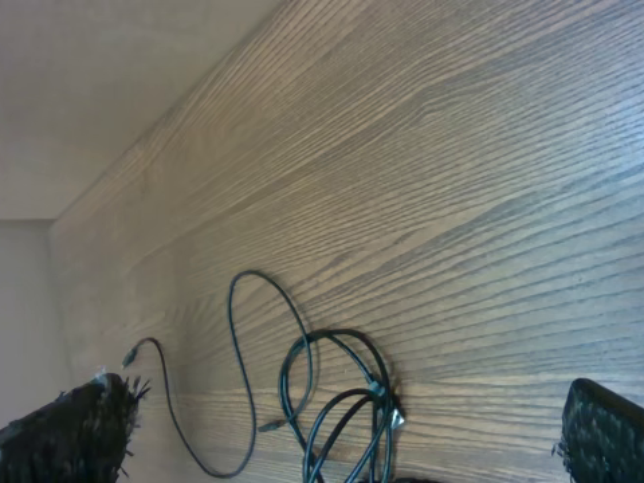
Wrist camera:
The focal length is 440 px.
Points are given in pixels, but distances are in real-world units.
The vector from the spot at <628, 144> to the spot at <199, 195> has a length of 46.5 centimetres.
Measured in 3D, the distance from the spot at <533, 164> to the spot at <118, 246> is 67.6 centimetres.
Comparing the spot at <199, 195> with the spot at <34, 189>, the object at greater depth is the spot at <34, 189>.
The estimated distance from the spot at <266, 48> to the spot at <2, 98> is 30.8 centimetres.
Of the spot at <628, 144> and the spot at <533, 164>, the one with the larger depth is the spot at <533, 164>.
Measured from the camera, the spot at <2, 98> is 51.0 centimetres away.
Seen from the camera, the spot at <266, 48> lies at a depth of 45.3 centimetres.
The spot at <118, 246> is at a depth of 75.2 centimetres.
